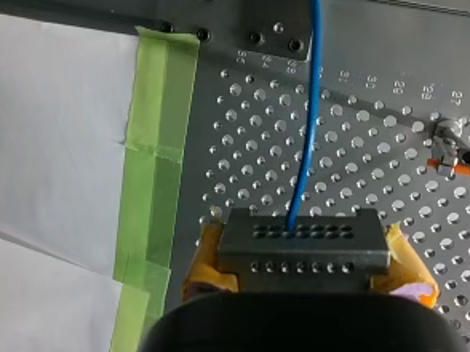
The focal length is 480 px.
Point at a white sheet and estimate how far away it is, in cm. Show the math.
Pixel: (45, 74)
Edges: (23, 242), (47, 24)
Span in the image = sqrt((47 - 23)^2 + (242 - 24)^2) = 219 px
Real span ≈ 19.5 cm
Depth = focal length * real span / span in the image = 480 * 19.5 / 219 = 42.7 cm
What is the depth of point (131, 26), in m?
0.383
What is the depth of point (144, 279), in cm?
41.7
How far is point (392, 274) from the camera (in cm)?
11.7
